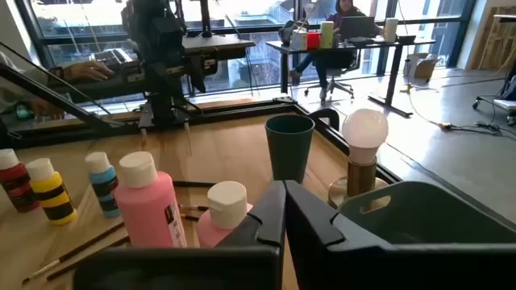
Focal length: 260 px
In this wrist-cam shot, is the white cap @ (139, 171) right of the fingers? Return a boolean.
Answer: false
In this wrist-cam shot, is the small blue bottle right of the fingers? Return a boolean.
Answer: false
Give the along-axis distance from the fingertip plane to the white cap @ (139, 171). Answer in m.
Answer: 0.099 m
How deep is the small blue bottle relative to the fingertips, in the gripper's pointing direction (m)?
Answer: 0.227 m
